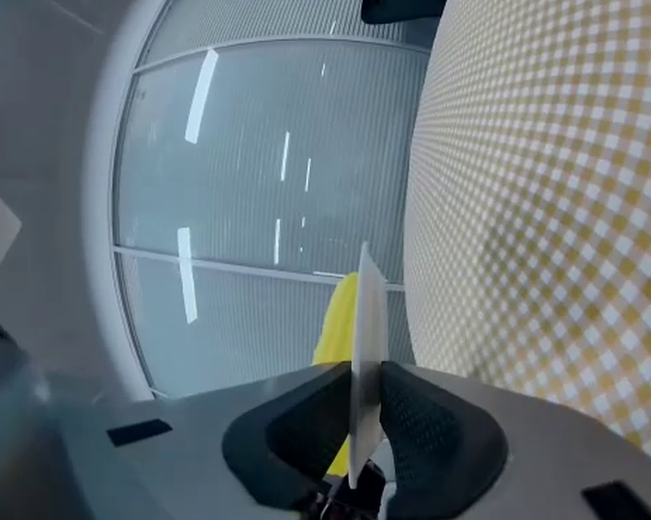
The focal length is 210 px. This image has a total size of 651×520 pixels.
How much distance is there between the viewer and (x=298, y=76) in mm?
722

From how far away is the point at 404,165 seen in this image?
742 mm

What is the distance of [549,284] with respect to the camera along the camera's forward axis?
0.381 feet

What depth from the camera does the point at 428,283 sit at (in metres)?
0.41

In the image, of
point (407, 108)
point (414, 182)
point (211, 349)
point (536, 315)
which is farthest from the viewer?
point (211, 349)

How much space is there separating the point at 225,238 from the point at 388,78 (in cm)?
95.7

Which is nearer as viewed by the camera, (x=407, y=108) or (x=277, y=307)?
(x=407, y=108)

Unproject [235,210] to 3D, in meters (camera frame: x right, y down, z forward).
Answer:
(-0.386, -0.209, 0.885)

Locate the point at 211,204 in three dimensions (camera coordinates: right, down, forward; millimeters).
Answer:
(-507, -240, 896)

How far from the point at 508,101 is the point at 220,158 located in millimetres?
990

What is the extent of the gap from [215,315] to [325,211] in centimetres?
74.8

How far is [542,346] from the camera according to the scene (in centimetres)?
11.3

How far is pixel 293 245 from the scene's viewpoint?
88.3 centimetres

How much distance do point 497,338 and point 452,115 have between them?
0.41 m

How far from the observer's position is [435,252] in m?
0.39

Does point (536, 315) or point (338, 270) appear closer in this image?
point (536, 315)

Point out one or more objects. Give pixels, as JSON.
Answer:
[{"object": "plate", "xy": [369, 338]}, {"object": "corn", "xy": [333, 322]}]

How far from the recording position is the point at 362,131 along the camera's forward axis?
2.426 ft
